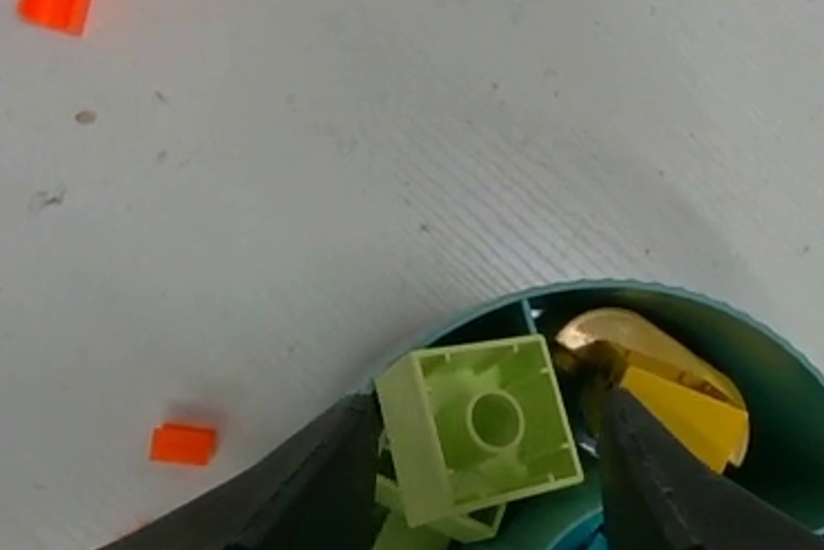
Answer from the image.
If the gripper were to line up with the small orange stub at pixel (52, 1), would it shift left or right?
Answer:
left
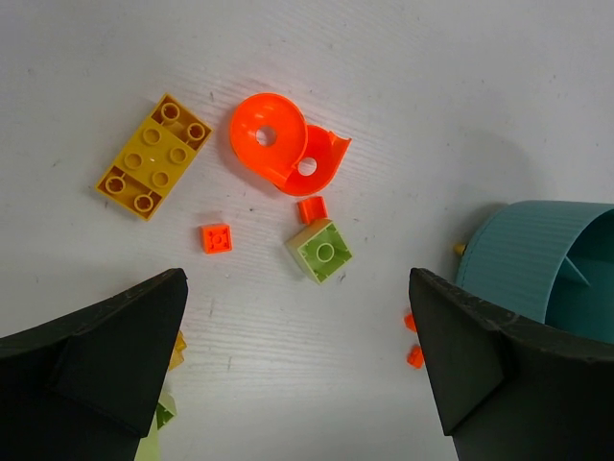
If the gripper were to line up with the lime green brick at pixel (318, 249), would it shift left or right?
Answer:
right
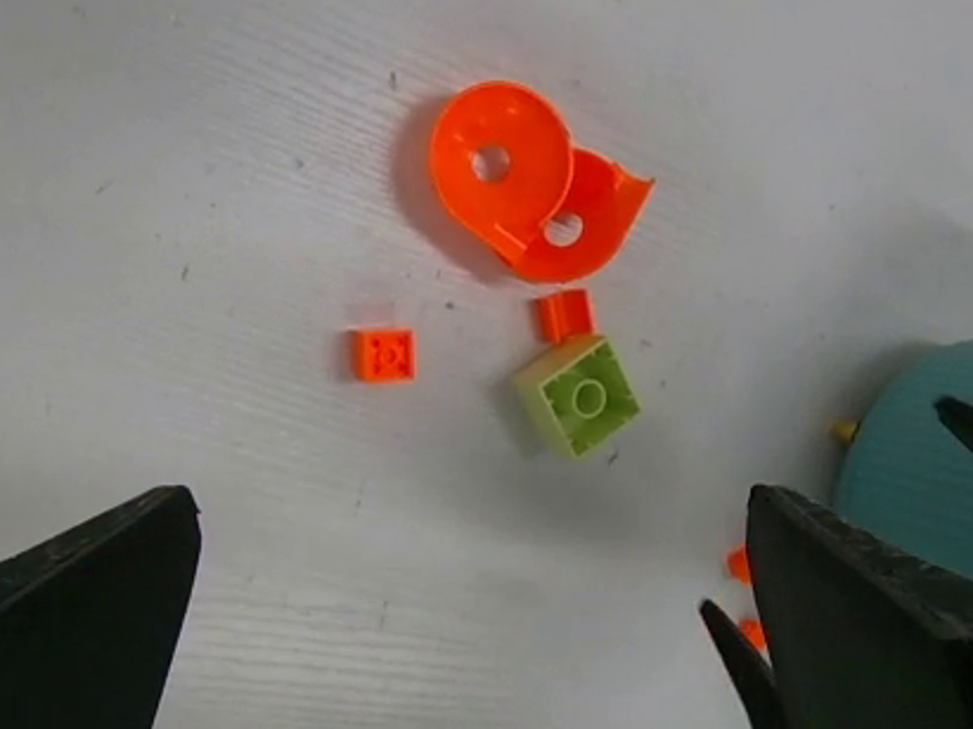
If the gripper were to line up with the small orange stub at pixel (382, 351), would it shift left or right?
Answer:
left
